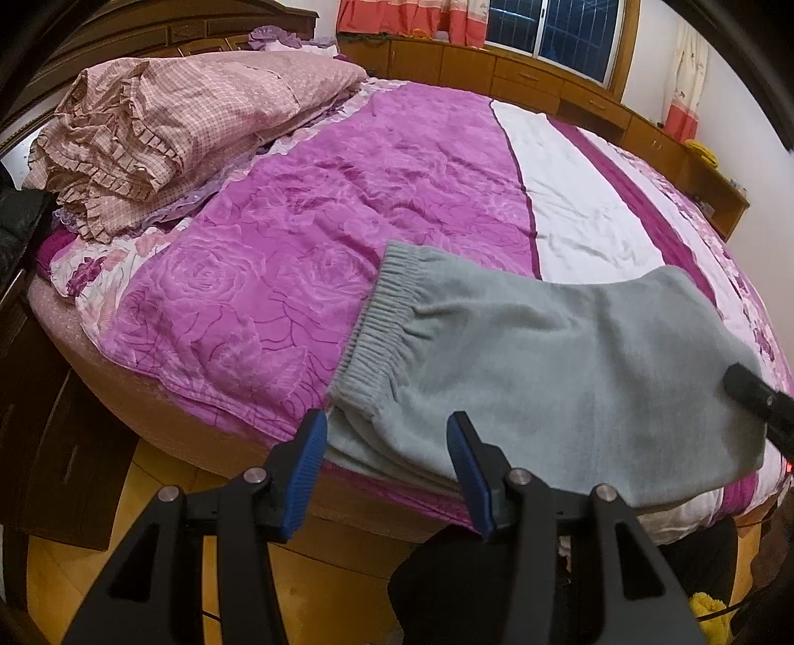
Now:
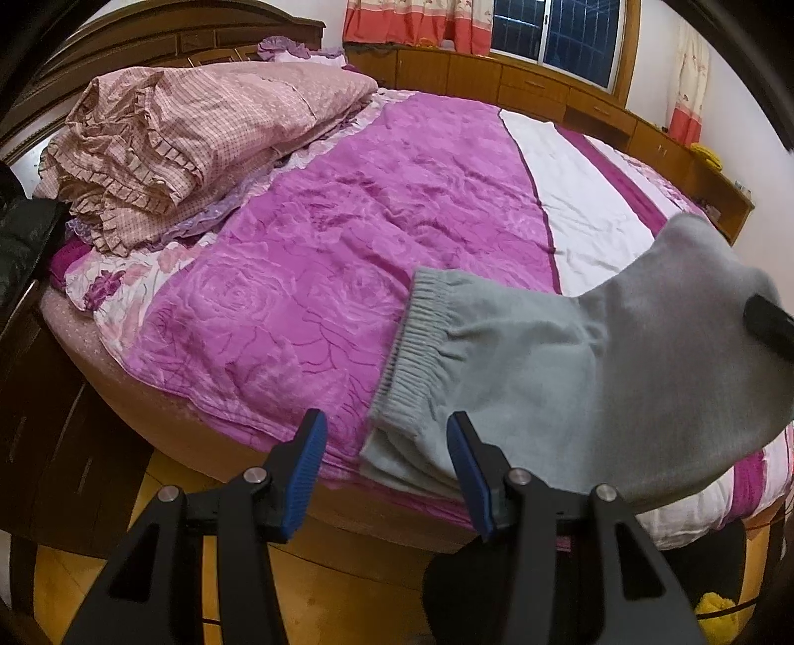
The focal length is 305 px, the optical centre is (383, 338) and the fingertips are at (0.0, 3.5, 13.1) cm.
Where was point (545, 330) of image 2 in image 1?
[520, 313]
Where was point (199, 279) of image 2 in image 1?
[171, 261]
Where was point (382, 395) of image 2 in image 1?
[341, 372]
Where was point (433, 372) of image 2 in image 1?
[396, 350]
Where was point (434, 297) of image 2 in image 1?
[404, 272]
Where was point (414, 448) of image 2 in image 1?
[371, 429]
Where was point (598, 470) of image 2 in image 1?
[574, 461]
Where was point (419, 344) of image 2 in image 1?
[384, 320]
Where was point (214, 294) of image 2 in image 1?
[184, 276]
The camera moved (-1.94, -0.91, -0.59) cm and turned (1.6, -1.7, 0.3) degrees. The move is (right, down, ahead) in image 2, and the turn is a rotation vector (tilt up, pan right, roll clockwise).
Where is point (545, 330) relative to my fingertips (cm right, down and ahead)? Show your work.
Same point in image 1: (520, 313)
Lens distortion: too large to triangulate
Depth ≈ 20.1 cm
Right of the camera ≈ 11.8 cm
Down from the camera ≈ -0.6 cm
From the fingertips = (right, down, depth) − fingertips = (11.8, -0.6, 20.1) − (0.0, 3.5, 13.1) = (11.8, -4.1, 7.0) cm
Would the fingertips close on that exact spot? no
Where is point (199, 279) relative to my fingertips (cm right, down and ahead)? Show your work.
Same point in image 1: (171, 261)
Lens distortion: too large to triangulate
Depth ≈ 22.7 cm
Right of the camera ≈ -16.0 cm
Down from the camera ≈ -5.2 cm
From the fingertips = (right, down, depth) − fingertips = (-16.0, -5.2, 22.7) − (0.0, 3.5, 13.1) = (-16.0, -8.7, 9.6) cm
Would the fingertips close on that exact spot? no
